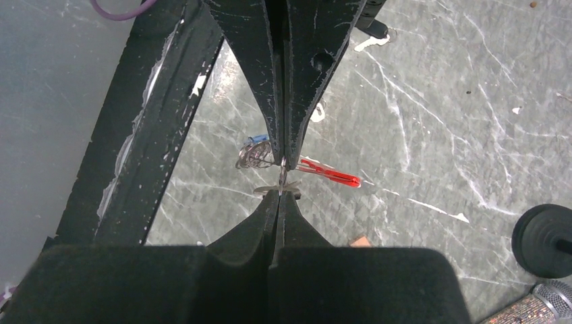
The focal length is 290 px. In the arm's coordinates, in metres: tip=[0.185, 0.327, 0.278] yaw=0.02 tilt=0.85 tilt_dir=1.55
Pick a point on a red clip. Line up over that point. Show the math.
Red clip: pixel (314, 167)
Spot straight below the gripper: (280, 169)
Offset right in the picture ≈ 0.049 m
Offset up in the picture ≈ 0.003 m
Picture right, in the arm's axes = (cos(yaw), sin(yaw)) = (cos(0.02), sin(0.02)) = (1.000, 0.020)
Picture up, in the arm's axes = (-sin(yaw), cos(yaw)) = (-0.020, 1.000)
Move = offset right × picture right + offset up × picture up = 0.049 × (1.000, 0.020) + 0.003 × (-0.020, 1.000) = (0.049, 0.004) m
Target = tip + move = (0.185, 0.327) + (0.049, 0.004) = (0.234, 0.331) m
Distance to move = √(0.049² + 0.004²) = 0.049 m
Lined up before the move (within 0.02 m)? 0.049 ≥ 0.02, so no
